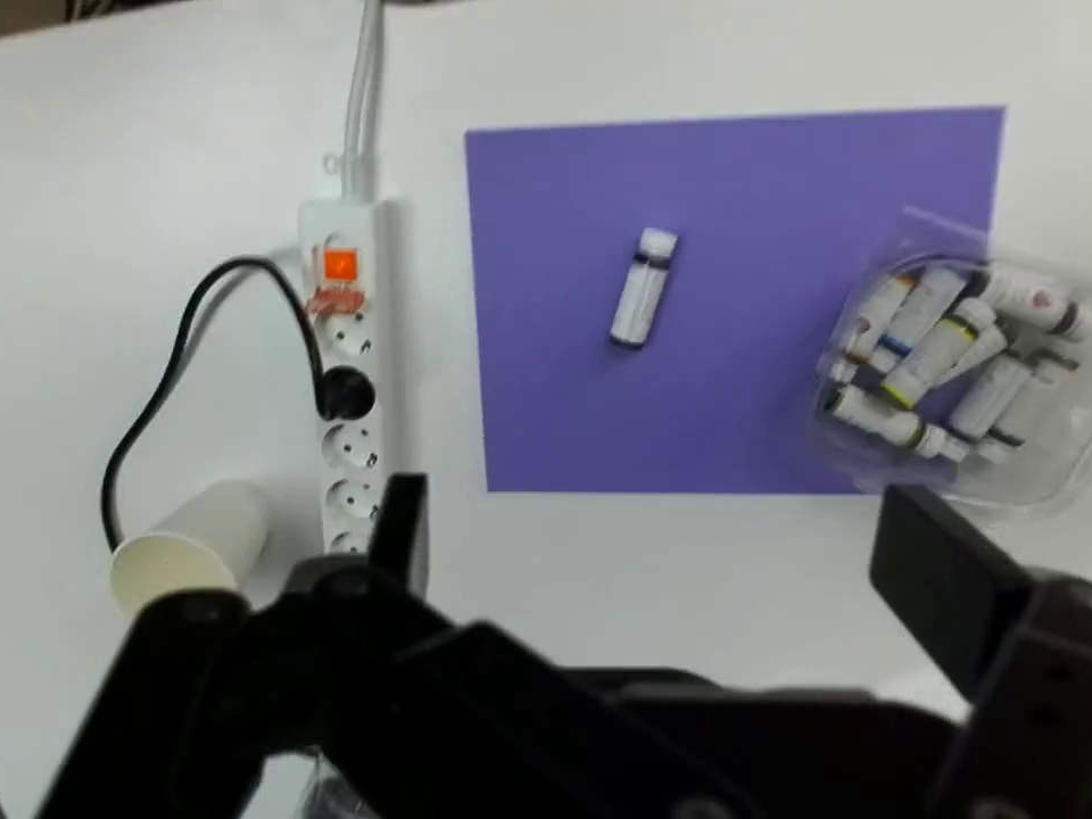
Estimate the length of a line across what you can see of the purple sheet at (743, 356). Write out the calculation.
True size ≈ 25.6 cm
Endpoints: (733, 119), (749, 493)
Apparent size = √((749 − 733)² + (493 − 119)²) = 374 px
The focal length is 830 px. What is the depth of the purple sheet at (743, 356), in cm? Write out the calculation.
Depth = focal length × true size ÷ apparent size = 830 × 25.6 ÷ 374 = 56.8 cm
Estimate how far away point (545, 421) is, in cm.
59.9
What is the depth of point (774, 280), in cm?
54.6
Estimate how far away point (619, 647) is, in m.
0.661
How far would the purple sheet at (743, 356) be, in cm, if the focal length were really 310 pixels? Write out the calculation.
Depth = focal length × true size ÷ apparent size = 310 × 25.6 ÷ 374 = 21.2 cm
